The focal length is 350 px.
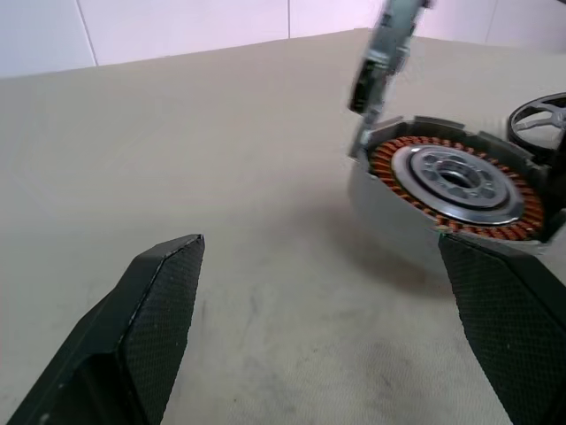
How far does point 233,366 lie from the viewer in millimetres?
129

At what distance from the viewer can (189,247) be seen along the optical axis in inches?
3.48

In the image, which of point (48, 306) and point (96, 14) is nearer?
point (48, 306)

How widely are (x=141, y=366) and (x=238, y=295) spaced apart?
0.10 meters

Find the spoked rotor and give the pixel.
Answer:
[541,119]

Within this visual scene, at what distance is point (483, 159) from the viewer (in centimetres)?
16.3

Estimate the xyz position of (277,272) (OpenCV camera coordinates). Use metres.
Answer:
(-0.003, 0.028, 0.167)

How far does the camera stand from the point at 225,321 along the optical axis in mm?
145

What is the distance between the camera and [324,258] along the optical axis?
173 millimetres

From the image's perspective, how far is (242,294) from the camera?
6.18 inches

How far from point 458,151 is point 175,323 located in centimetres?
14.7

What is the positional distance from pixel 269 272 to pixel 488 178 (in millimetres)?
108

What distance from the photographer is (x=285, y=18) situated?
61.6 cm

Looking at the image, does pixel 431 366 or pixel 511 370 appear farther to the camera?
pixel 431 366

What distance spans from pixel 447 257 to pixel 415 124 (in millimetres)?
99

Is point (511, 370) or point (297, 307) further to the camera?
point (297, 307)

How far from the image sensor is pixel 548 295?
0.205ft

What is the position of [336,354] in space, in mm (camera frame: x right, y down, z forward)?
(20, 54, 134)
